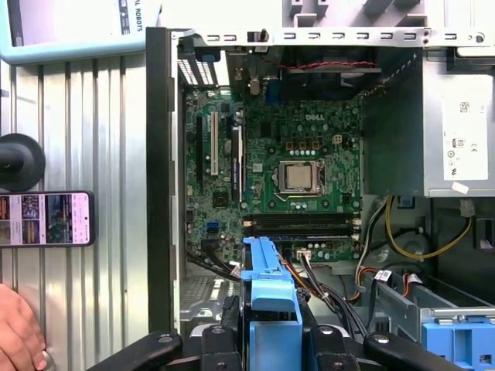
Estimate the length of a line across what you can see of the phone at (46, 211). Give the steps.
Actual span ≈ 7.7 cm
Edges: (46, 191), (47, 245)
Apparent span = √((47 - 46)² + (245 - 191)²) = 54 px
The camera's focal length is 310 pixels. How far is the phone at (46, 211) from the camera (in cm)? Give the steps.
Distance from the camera = focal length · actual span / apparent span = 310 · 7.7 / 54 = 44.2 cm
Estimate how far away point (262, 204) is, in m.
0.427
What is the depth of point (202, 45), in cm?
27.7
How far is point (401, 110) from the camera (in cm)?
33.2
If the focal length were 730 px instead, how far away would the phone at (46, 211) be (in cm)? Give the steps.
Distance from the camera = focal length · actual span / apparent span = 730 · 7.7 / 54 = 104.1 cm
